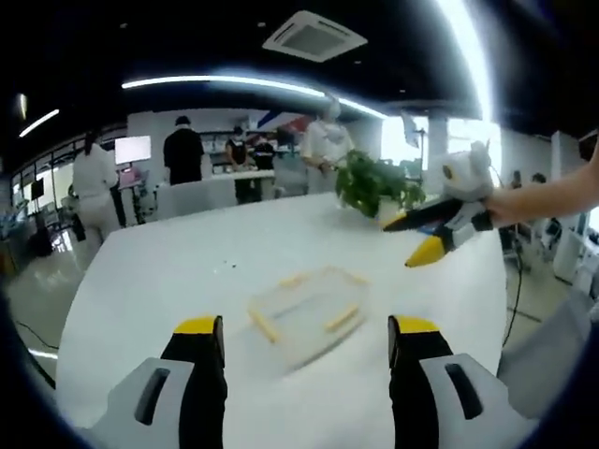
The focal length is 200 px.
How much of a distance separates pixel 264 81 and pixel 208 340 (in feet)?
12.21

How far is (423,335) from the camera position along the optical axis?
7.6cm

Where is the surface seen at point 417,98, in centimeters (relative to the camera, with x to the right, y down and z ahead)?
(252.7, -283.4, 323.9)

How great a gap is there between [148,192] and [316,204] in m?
3.11

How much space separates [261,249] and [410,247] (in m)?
0.47

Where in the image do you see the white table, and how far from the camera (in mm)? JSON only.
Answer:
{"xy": [187, 262], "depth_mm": 466}

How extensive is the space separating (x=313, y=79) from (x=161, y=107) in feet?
9.89

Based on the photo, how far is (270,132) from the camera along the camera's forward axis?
3.76 m

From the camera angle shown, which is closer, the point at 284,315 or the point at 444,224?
the point at 444,224

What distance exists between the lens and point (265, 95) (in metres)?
3.48

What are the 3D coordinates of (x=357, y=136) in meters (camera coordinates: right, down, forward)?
(1.335, -2.287, 4.616)

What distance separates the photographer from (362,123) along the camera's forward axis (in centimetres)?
443.7

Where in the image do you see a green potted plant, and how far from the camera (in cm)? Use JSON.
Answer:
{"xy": [374, 182], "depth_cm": 65.8}

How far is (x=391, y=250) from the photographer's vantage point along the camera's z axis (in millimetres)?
561

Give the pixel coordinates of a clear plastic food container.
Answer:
(309, 314)

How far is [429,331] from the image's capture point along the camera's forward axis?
78mm

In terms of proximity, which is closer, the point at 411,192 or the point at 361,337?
the point at 361,337

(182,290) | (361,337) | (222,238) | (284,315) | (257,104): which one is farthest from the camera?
(257,104)

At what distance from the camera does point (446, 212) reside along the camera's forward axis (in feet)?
0.83

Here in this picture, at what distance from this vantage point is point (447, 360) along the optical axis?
0.05 m
